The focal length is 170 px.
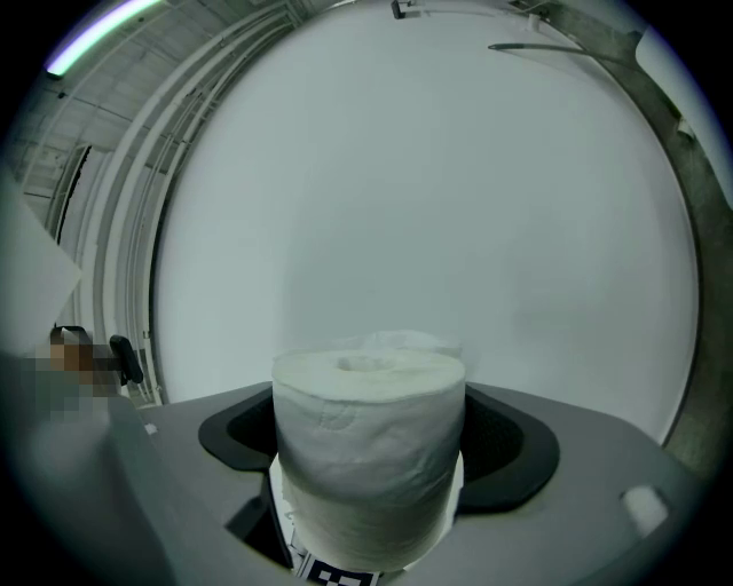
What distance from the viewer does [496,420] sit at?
4.4 cm

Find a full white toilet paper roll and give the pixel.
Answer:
(369, 459)

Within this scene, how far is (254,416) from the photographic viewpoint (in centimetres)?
4.9
